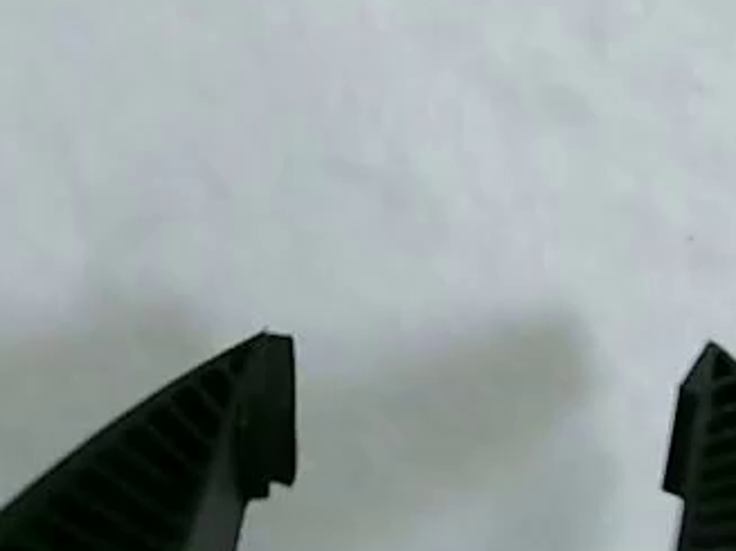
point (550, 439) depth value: 0.154 m
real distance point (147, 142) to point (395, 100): 0.039 m
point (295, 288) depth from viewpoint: 0.155 m
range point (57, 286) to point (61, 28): 0.040 m
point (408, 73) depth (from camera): 0.155 m
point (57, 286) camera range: 0.155 m
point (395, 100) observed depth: 0.155 m
